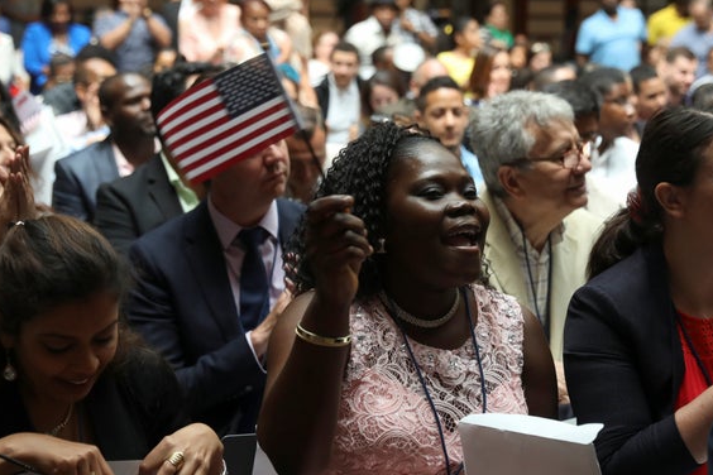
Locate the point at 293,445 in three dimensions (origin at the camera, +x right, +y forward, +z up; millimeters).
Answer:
(-118, 2396, -392)

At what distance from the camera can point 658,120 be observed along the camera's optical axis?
119 inches

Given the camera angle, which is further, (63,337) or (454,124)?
(454,124)

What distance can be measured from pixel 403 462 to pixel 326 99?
8179 mm

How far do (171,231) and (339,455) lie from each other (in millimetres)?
1546

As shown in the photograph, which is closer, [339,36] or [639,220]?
[639,220]

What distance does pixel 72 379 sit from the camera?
8.60 ft

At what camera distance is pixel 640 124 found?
8302 mm

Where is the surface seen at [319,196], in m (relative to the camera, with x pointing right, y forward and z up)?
(-0.08, 2.89, 0.09)

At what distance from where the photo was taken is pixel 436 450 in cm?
252

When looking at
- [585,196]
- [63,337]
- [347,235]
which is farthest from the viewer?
[585,196]

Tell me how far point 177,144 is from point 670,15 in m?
13.3

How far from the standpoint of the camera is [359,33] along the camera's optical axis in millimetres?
13773

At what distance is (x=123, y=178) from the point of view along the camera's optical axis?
4874 millimetres

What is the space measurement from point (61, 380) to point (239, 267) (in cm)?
130

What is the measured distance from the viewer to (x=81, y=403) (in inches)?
109

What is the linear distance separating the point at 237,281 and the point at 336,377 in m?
1.58

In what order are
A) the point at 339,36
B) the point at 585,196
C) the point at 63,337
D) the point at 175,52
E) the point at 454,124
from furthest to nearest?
1. the point at 339,36
2. the point at 175,52
3. the point at 454,124
4. the point at 585,196
5. the point at 63,337

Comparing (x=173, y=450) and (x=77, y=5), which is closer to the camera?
(x=173, y=450)

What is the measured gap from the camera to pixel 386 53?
38.4 ft

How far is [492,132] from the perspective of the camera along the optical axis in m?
4.27

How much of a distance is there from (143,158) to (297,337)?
3721mm

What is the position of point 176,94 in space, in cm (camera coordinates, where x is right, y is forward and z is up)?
(-70, 500, 56)
